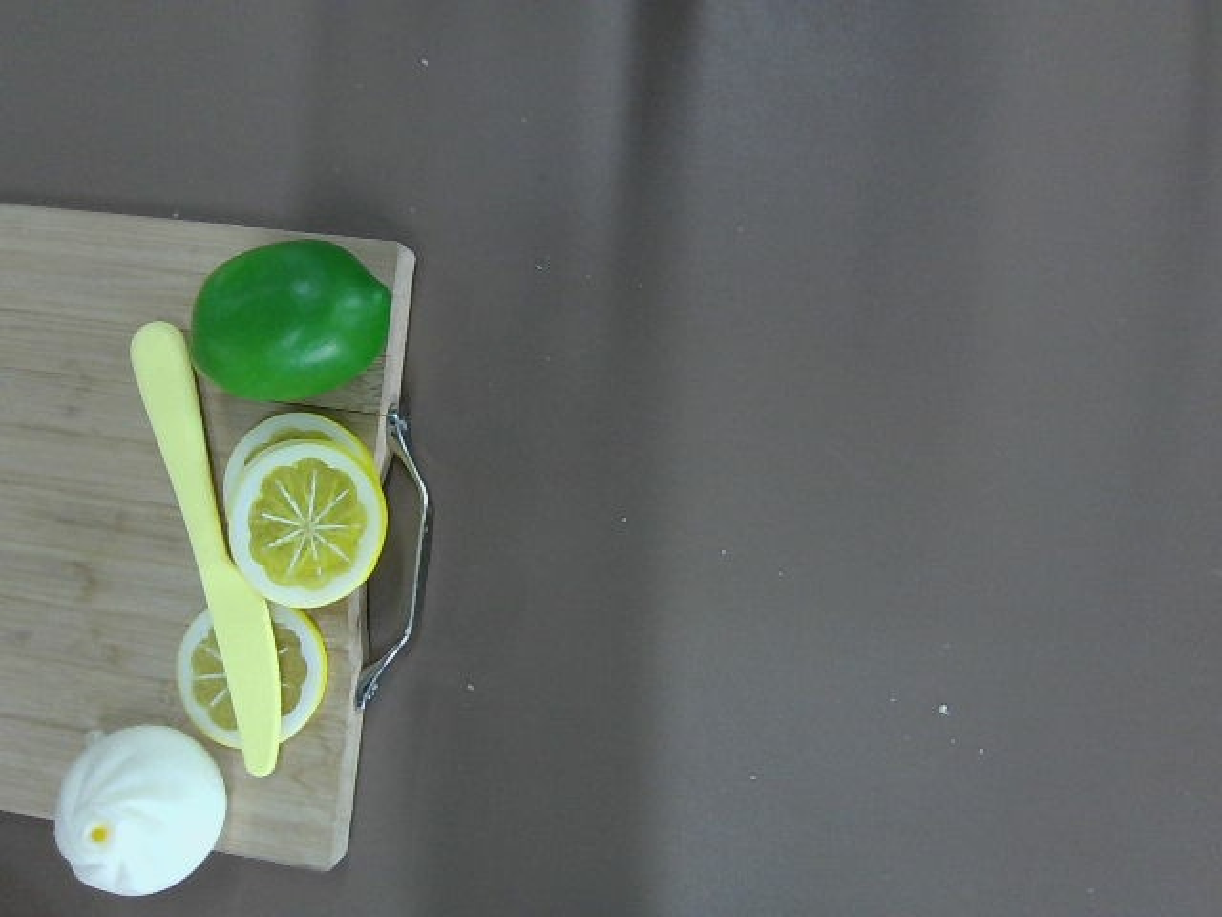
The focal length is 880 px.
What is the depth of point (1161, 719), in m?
0.315
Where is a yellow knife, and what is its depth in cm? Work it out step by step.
Location: (159, 348)
Endpoints: (154, 324), (276, 756)
Size in pixels = sqrt((276 - 154)^2 + (756 - 324)^2) = 449 px
True size ≈ 16.8 cm
Depth = focal length * true size / size in pixels = 880 * 16.8 / 449 = 32.9 cm
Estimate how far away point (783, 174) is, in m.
0.328
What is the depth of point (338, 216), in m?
0.347
